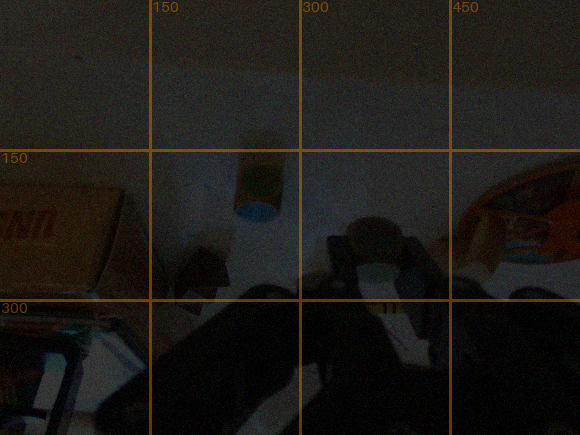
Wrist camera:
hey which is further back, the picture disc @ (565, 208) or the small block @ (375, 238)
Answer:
The picture disc.
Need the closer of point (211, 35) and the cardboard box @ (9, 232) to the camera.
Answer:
Point (211, 35).
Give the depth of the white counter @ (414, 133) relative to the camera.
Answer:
Approximately 17.3 centimetres.
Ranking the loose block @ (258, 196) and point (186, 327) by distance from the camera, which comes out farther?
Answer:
Point (186, 327).
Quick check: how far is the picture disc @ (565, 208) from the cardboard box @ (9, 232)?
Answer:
Approximately 25.0 centimetres.
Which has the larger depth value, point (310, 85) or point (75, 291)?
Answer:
Point (75, 291).
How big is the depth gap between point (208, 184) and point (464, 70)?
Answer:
Approximately 5.3 centimetres.
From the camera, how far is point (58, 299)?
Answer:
Approximately 19.3 centimetres.
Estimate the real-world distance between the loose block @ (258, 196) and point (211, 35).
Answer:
Approximately 6.3 centimetres.
